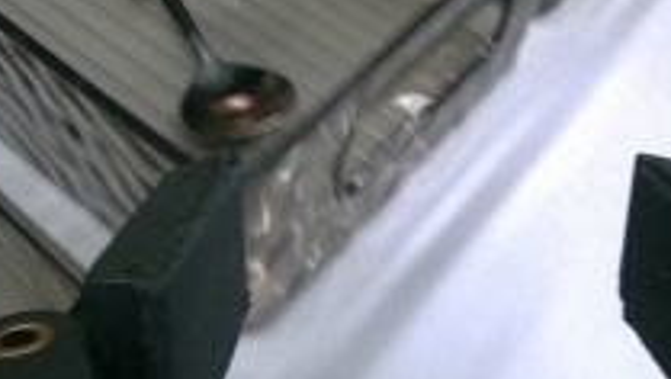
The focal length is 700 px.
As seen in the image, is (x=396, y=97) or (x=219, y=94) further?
(x=219, y=94)

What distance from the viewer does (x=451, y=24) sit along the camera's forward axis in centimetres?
17.5

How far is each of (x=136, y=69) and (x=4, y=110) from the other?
57 mm

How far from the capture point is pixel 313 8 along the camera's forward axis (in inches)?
10.66

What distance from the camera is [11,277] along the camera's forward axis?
199mm

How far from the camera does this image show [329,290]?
0.682 ft

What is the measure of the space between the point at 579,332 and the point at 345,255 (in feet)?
0.242

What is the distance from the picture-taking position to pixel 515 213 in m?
0.227

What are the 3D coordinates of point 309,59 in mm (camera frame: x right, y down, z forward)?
(-9, -48, 256)

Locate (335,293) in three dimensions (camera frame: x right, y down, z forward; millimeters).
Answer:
(0, 31, 207)

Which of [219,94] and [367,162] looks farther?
[219,94]

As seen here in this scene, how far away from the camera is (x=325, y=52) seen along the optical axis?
25.8 centimetres

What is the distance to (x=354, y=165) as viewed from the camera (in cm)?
18.2

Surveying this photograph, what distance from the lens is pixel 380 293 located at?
8.20 inches

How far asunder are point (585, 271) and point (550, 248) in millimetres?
13

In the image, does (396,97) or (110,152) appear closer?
(110,152)

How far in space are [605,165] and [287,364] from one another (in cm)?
13.0

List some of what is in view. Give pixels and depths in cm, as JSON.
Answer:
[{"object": "dark metal spoon", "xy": [184, 17], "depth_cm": 26.0}]
